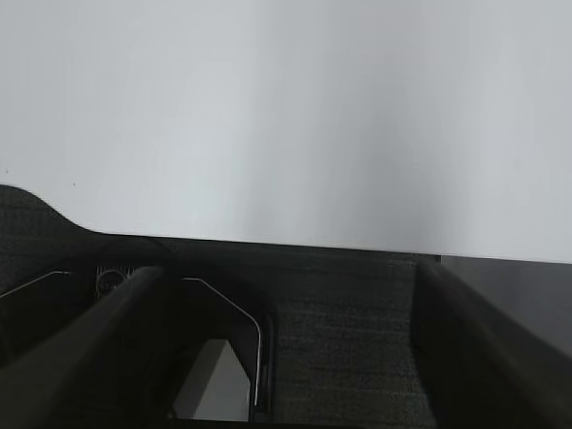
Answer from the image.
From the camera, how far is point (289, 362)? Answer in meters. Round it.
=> It's roughly 0.97 m from the lens.
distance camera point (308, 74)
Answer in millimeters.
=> I'd say 274 mm.
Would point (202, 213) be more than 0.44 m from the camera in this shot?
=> no
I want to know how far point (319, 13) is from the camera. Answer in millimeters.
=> Depth: 273 mm.
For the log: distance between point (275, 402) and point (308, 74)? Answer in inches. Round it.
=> Just about 33 in.
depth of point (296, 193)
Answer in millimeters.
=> That's 276 mm.
